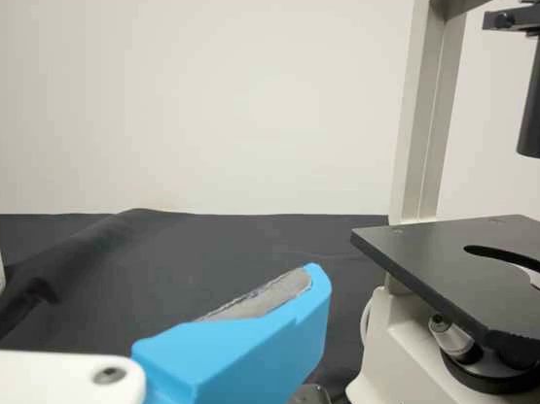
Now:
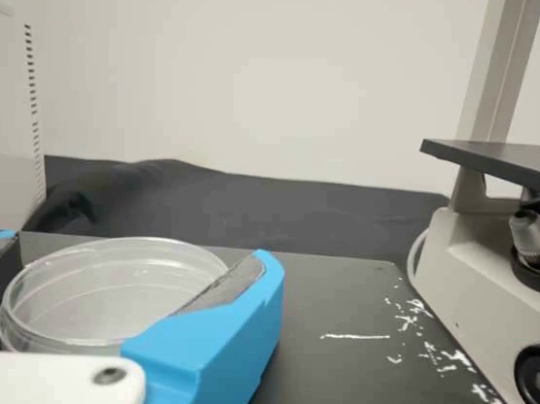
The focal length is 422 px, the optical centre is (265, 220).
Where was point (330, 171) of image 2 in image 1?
hidden
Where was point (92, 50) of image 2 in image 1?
[54, 172]
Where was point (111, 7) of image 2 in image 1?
[70, 133]
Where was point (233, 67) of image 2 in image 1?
[189, 174]
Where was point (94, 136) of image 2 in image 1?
hidden
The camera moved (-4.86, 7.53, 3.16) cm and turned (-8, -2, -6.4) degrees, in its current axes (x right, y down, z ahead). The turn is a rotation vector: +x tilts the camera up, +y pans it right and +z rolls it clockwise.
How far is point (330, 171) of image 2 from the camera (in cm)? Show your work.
Match in image 1: hidden, so can't triangulate
Depth by eye ≈ 93.7 cm
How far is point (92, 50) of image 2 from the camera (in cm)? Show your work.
Match in image 1: (54, 172)
Lens distortion: small
Without the rotation = (54, 172) rotated by (8, 2, 6.4) degrees = (76, 89)
Disparity in y = 89 - 50 = 39 px
Pixels from centre = 89 - 220 = -131 px
Depth = (focal length * move down - pixels from centre * move ahead) / disparity = (422 * 7.53 - (-131) * 3.16) / 39 = (3177.66 - (-413.96)) / 39 = 3591.62 / 39 = 92.1 cm
